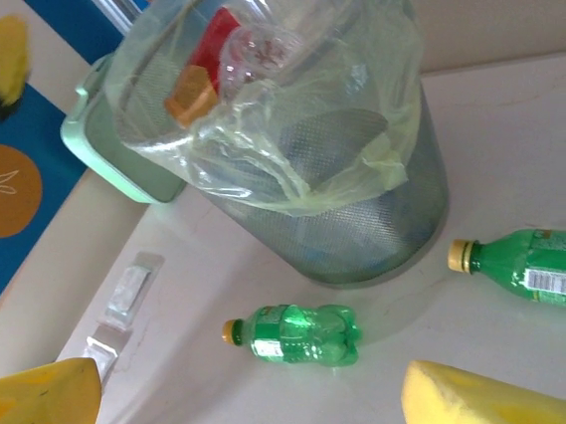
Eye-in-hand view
(1) What is the distance between the camera and the green bottle at x=290, y=333? Report lengths in cm. Use a full sentence.
Solution: The distance between the camera and the green bottle at x=290, y=333 comes out to 40.2 cm.
(2) Does the green bottle at x=290, y=333 fit in 7 cm of space side to side? True or false?
Solution: true
